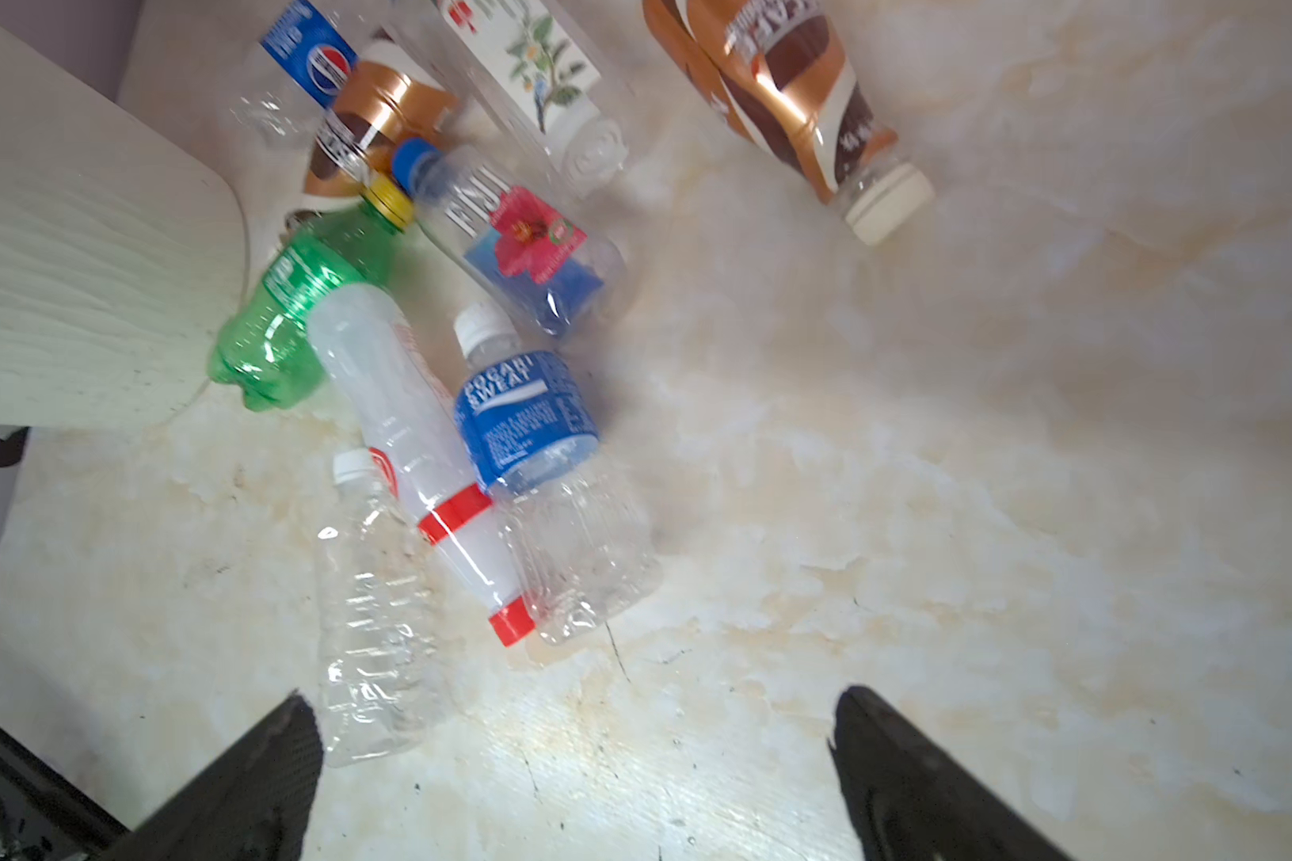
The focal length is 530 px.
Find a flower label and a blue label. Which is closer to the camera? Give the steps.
Flower label: at (493, 12), depth: about 28.5 cm
Blue label: at (303, 41), depth: about 35.2 cm
Comparison: 28.5 < 35.2
Closer: flower label
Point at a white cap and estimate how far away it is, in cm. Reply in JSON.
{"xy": [900, 193], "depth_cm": 22.6}
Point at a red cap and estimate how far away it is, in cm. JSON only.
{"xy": [509, 622], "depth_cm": 26.6}
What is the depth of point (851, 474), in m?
0.24
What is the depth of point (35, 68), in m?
0.31
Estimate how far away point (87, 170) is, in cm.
31.9
